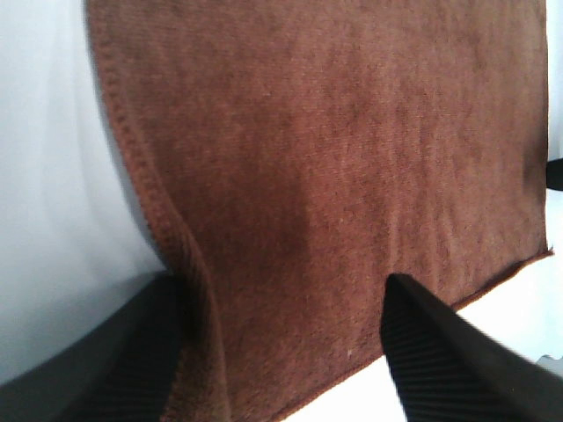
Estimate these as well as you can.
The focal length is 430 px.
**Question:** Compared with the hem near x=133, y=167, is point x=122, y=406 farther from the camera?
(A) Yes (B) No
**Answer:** (B)

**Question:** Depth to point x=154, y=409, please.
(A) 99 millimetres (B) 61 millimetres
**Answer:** (A)

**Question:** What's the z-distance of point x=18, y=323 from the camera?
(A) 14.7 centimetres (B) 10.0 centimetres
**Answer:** (B)

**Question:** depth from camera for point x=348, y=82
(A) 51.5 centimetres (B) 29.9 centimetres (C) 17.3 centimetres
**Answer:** (C)

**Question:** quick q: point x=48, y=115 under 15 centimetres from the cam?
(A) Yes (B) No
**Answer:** (A)

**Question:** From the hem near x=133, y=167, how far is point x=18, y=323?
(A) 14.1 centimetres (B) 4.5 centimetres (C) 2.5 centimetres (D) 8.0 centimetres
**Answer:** (B)

